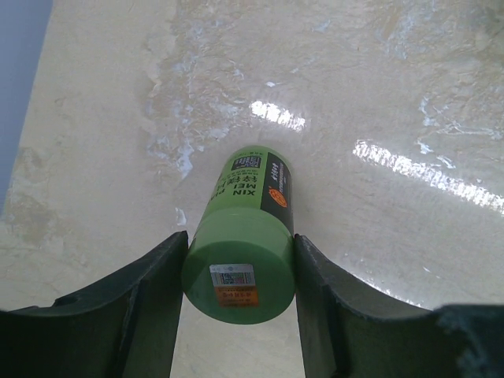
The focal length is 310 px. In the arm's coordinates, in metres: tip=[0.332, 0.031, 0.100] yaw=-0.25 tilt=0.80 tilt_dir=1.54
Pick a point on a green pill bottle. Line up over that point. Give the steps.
Green pill bottle: pixel (248, 236)
Spot straight below the gripper: (240, 242)
Error right in the picture ≈ 0.010 m
Error up in the picture ≈ 0.009 m
Picture right, in the arm's axes = (cos(yaw), sin(yaw)) = (cos(-0.25), sin(-0.25)) = (0.969, -0.247)
Picture up, in the arm's axes = (-sin(yaw), cos(yaw)) = (0.247, 0.969)
Move = error right × picture right + error up × picture up = 0.010 × (0.969, -0.247) + 0.009 × (0.247, 0.969) = (0.012, 0.006) m
New position = tip + move = (0.332, 0.031) + (0.012, 0.006) = (0.344, 0.037) m
Length of the move = √(0.012² + 0.006²) = 0.013 m
Lined up already (within 0.02 m)? 0.013 < 0.02, so yes
